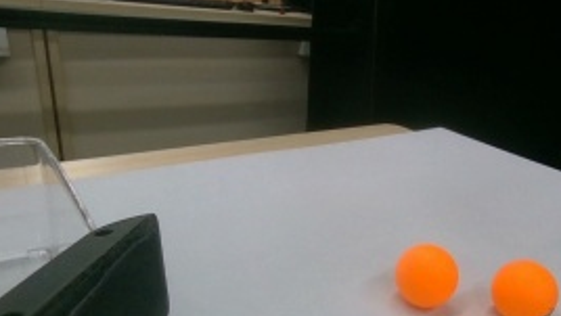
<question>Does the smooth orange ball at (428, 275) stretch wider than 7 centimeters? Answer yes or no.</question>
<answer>no</answer>
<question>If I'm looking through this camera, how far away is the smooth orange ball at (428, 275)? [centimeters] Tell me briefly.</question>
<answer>In this image, the depth of the smooth orange ball at (428, 275) is roughly 27.4 centimeters.</answer>
